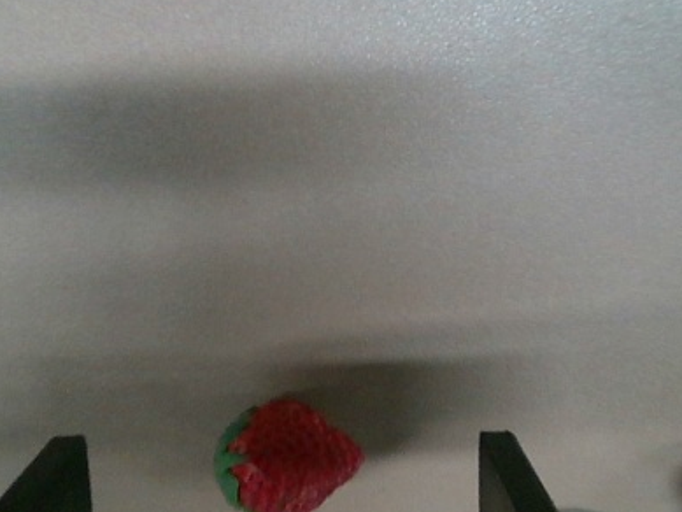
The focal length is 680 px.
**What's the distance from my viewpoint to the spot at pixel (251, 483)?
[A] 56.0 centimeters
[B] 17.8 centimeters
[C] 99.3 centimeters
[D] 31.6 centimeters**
B

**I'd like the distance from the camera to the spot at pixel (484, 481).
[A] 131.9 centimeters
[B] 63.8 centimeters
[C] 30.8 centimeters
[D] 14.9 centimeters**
D

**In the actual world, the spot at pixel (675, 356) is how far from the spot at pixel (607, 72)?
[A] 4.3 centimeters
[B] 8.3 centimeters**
B

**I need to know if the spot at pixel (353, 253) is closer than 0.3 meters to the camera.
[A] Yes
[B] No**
A

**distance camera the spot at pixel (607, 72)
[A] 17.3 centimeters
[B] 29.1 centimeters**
A

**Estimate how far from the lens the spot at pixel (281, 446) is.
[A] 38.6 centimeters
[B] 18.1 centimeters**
B

